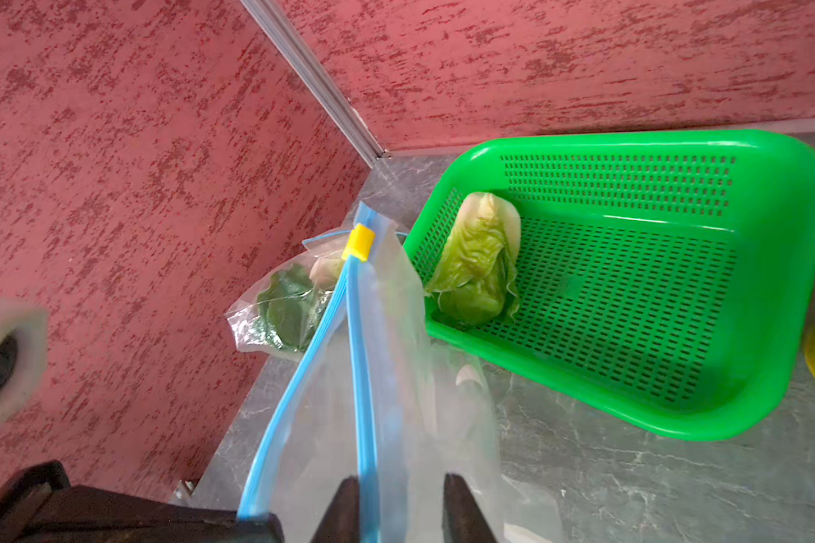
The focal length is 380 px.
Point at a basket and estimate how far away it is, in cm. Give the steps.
Location: (738, 149)
Edges: (575, 399), (642, 132)
Size in pixels = √((642 − 575)² + (399 − 132)²) = 275 px
True size ≈ 26.6 cm
Distance = focal length × true size / size in pixels = 380 × 26.6 / 275 = 36.8 cm
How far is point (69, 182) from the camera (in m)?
0.510
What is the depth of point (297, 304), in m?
0.496
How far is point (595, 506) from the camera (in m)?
0.350
